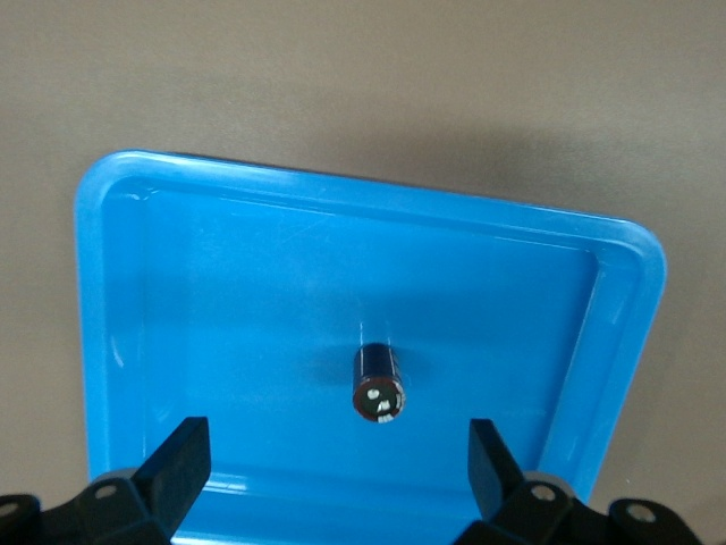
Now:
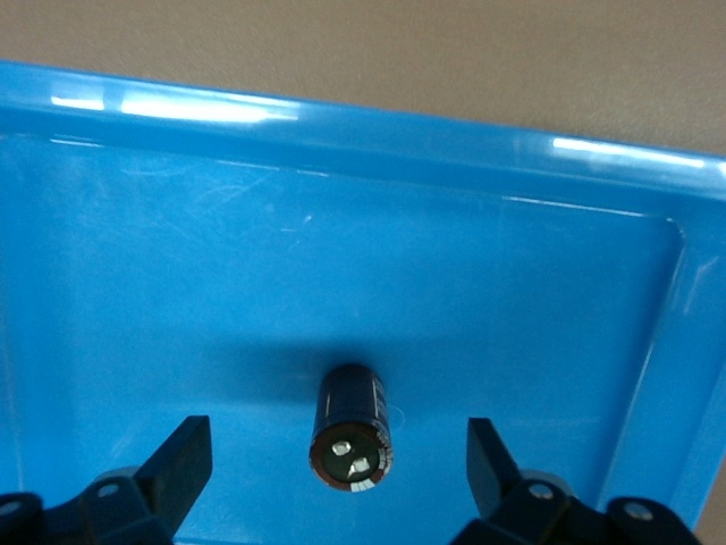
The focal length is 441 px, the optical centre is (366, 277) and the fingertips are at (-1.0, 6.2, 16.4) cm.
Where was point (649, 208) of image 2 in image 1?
[577, 245]
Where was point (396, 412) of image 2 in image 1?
[406, 377]
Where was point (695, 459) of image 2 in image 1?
[596, 433]
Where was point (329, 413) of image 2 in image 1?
[364, 372]
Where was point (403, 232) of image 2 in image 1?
[414, 256]
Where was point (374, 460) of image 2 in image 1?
[393, 402]
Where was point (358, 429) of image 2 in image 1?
[383, 382]
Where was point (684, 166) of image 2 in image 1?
[604, 225]
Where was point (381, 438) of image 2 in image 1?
[398, 388]
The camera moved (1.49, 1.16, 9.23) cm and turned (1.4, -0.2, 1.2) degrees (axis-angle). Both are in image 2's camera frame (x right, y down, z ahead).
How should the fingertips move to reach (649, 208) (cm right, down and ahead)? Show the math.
Match in image 1: (577, 245)
Lens distortion: small
Without the rotation = (577, 245) rotated by (-1.4, 0.2, -1.2) degrees = (578, 251)
Parallax in x = 578 − 649 = -71 px
Pixels from centre = 578 − 366 = 212 px
Depth = (focal length × move right − pixels from centre × move ahead) / parallax = (441 × 1.49 − 212 × 9.23) / (-71) = (657.09 − 1956.76) / (-71) = -1299.67 / (-71) = 18.3 cm
Right of the camera ≈ 11.9 cm
Down from the camera ≈ -2.9 cm
From the fingertips = (right, down, depth) − fingertips = (11.9, -2.9, 18.3) − (-1.0, 6.2, 16.4) = (12.9, -9.1, 1.9) cm
Is that point where the fingertips would close? no
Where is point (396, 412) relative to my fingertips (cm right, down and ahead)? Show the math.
Match in image 1: (406, 377)
Lens distortion: small
Without the rotation = (406, 377) rotated by (-1.4, 0.2, -1.2) degrees = (410, 388)
Parallax in y = 388 − 412 = -24 px
Pixels from centre = 388 − 277 = 111 px
Depth = (focal length × move down − pixels from centre × move ahead) / parallax = (441 × 1.16 − 111 × 9.23) / (-24) = (511.56 − 1024.53) / (-24) = -512.97 / (-24) = 21.4 cm
Right of the camera = (x − centre x) × depth / focal length = (396 − 366) × 21.4 / 441 = 1.5 cm
Down from the camera = (y − centre y) × depth / focal length = (412 − 277) × 21.4 / 441 = 6.6 cm
From the fingertips = (right, down, depth) − fingertips = (1.5, 6.6, 21.4) − (-1.0, 6.2, 16.4) = (2.5, 0.4, 5.0) cm
Is that point where the fingertips would close? no
